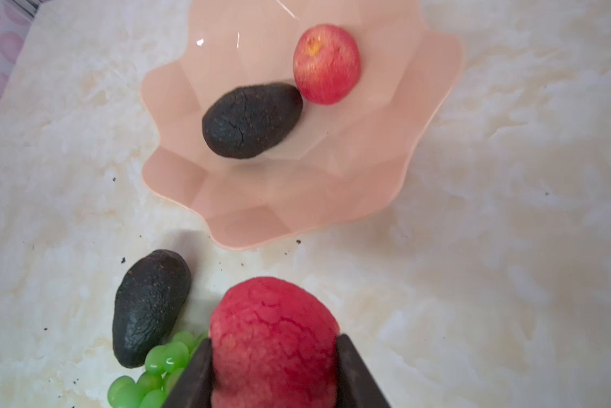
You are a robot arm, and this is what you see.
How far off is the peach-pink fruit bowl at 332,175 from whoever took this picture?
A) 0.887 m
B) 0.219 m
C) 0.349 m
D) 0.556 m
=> B) 0.219 m
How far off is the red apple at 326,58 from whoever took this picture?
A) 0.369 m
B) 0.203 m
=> B) 0.203 m
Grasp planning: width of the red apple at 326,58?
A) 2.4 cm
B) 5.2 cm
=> B) 5.2 cm
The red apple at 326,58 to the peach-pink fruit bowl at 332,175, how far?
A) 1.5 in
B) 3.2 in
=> B) 3.2 in
